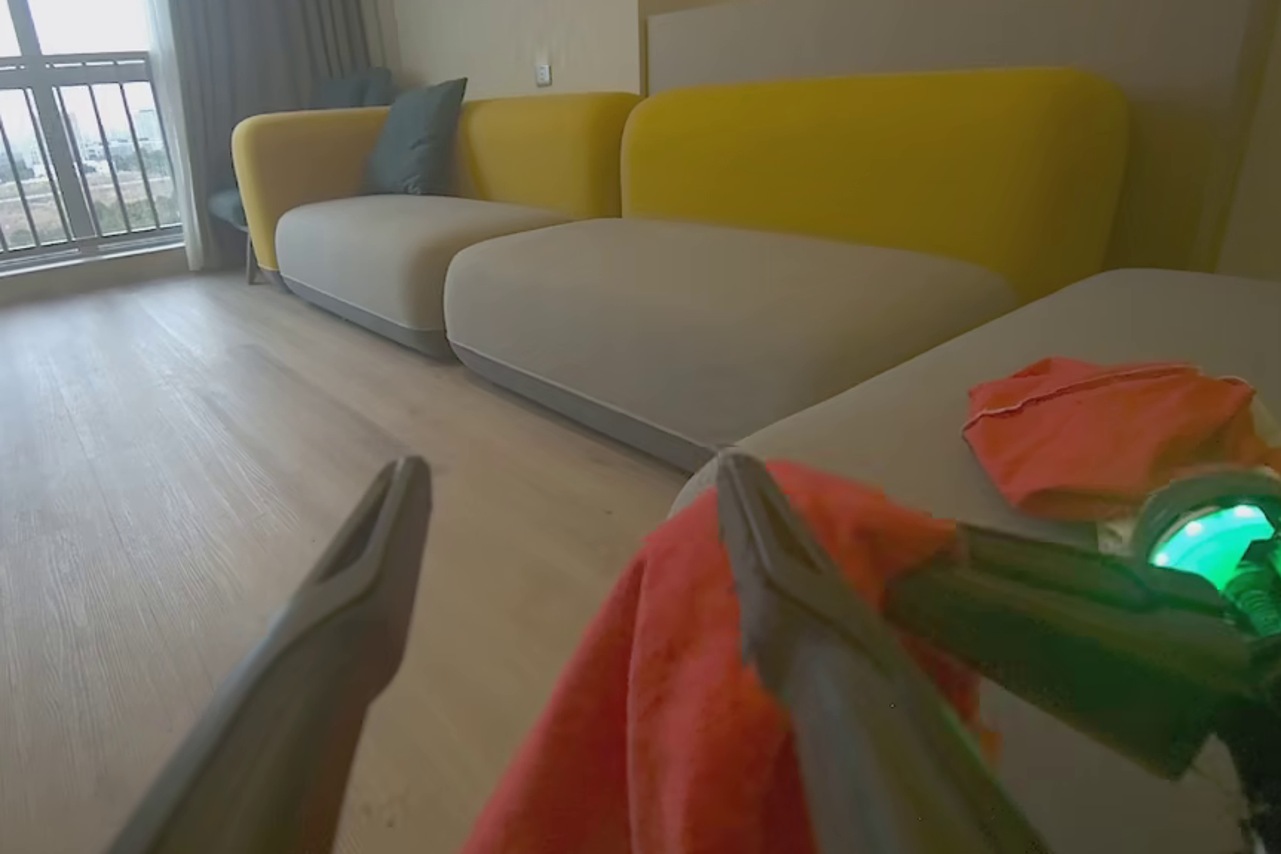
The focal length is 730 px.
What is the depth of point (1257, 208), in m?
1.40
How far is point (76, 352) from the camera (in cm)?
231.7
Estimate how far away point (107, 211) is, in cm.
330.0
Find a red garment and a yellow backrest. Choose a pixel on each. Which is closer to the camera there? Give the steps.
Red garment: pixel (1084, 431), depth ≈ 50.1 cm
Yellow backrest: pixel (959, 164), depth ≈ 131.8 cm
Comparison: 50.1 < 131.8
Closer: red garment
